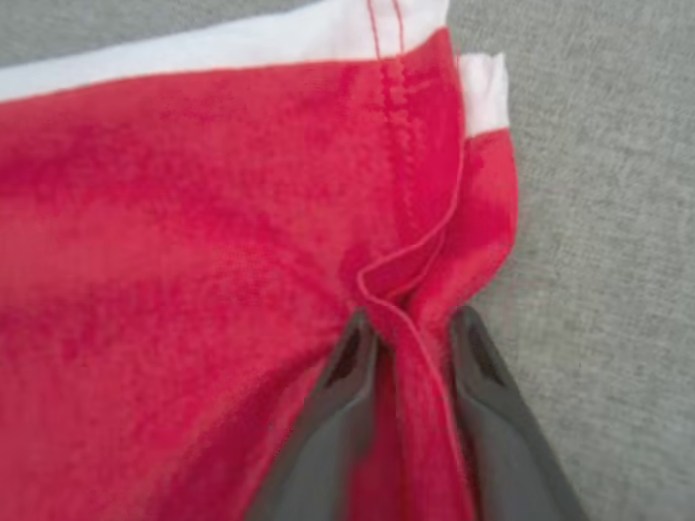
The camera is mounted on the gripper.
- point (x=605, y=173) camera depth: 0.089m
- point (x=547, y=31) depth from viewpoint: 0.101m
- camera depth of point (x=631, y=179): 0.088m
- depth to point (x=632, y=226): 0.086m
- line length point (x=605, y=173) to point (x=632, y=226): 0.012m
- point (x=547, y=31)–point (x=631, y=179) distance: 0.038m
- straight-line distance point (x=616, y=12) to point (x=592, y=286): 0.064m
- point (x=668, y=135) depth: 0.090m
